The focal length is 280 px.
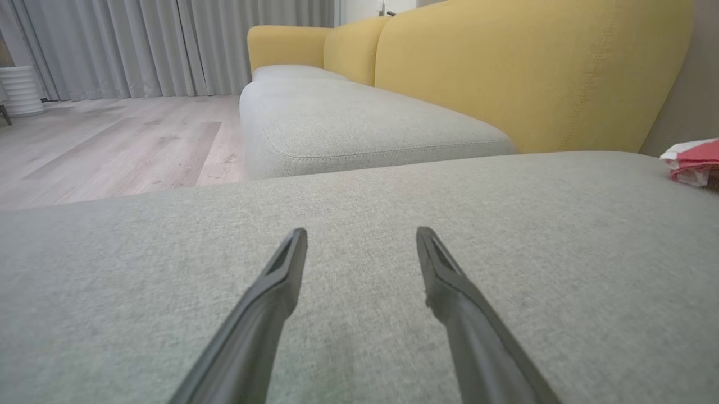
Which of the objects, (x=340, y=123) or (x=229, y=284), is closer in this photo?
(x=229, y=284)

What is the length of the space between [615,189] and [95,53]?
386.2 centimetres

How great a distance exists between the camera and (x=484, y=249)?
0.154 meters

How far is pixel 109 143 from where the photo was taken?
1.465 meters

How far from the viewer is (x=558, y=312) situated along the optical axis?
0.384ft

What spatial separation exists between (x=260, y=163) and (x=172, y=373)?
1.483 feet

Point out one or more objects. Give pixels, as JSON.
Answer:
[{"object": "garment", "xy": [694, 161]}]

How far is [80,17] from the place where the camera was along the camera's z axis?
2.314 meters

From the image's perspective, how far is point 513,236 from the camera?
6.52 inches

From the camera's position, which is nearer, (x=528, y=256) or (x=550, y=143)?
(x=528, y=256)

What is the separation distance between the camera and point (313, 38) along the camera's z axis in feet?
7.545

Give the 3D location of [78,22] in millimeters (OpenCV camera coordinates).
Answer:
(-2578, -1769, 2320)

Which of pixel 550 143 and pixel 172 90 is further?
pixel 172 90

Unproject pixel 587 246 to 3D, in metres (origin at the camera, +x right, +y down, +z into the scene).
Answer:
(0.136, 0.019, 0.159)

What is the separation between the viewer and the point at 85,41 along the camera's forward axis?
240.3 centimetres

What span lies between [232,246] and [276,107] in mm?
607

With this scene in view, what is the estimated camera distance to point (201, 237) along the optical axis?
0.527 ft

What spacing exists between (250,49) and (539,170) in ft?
8.833
